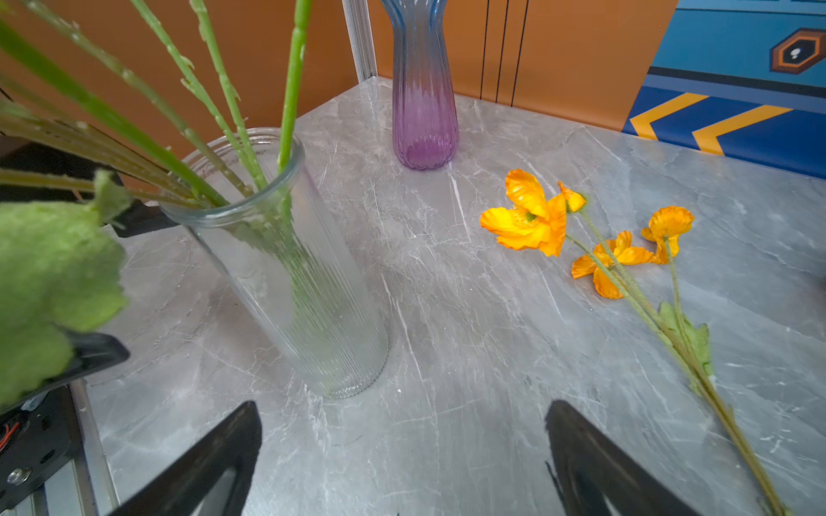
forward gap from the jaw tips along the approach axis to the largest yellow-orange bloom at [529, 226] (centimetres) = 12
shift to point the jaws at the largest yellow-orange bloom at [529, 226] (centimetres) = 9 to the right, then 1 up
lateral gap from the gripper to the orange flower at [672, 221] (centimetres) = 27 to the right
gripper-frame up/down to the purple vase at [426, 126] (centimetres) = 5 up
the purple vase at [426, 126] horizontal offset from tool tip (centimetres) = 4 to the right
